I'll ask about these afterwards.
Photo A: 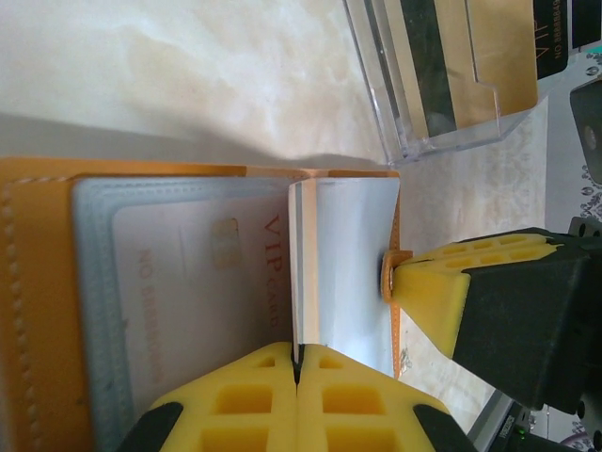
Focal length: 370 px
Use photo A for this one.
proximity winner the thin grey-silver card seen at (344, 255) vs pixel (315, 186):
Pixel (315, 186)
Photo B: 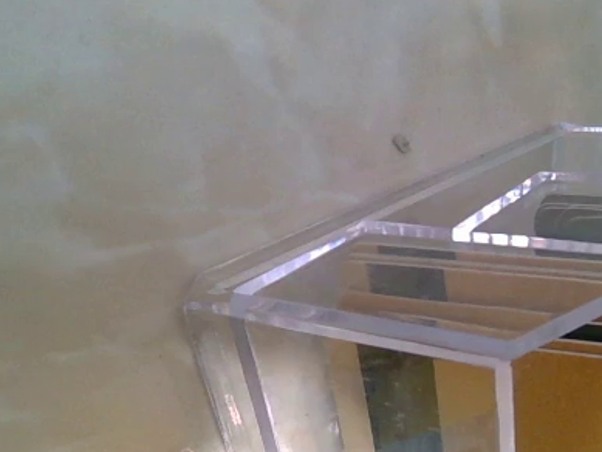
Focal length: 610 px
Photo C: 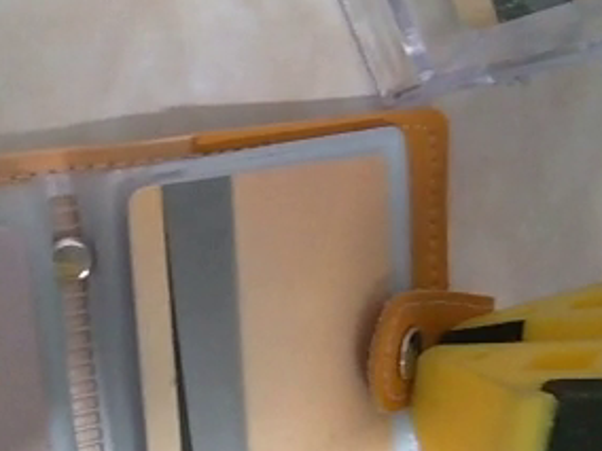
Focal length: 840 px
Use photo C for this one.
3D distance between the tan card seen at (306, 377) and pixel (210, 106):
4.7 centimeters
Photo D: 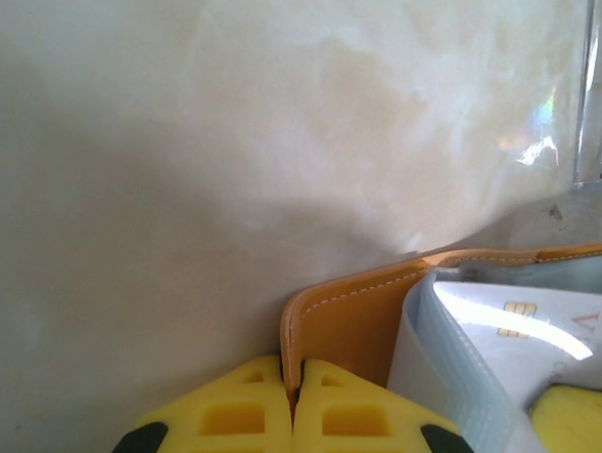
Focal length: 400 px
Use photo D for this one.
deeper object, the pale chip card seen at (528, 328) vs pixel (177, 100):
The pale chip card seen at (528, 328)
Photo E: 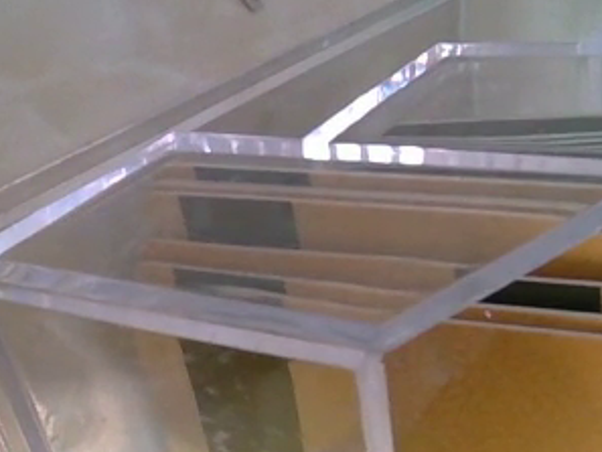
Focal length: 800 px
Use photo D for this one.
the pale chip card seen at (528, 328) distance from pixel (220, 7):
10.8 centimeters
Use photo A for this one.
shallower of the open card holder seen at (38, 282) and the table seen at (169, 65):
The open card holder
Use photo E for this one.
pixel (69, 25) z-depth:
8.2 centimeters
